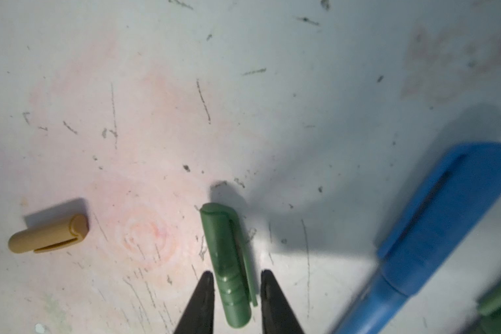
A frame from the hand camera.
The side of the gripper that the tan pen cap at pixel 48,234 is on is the left.
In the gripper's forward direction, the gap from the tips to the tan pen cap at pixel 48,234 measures 3.5 cm.
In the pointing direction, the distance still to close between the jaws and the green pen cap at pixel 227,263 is 0.8 cm.
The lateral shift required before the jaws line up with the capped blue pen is 7.3 cm to the right.
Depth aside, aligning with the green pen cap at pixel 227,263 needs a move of 0.2 cm to the left and 0.1 cm up.
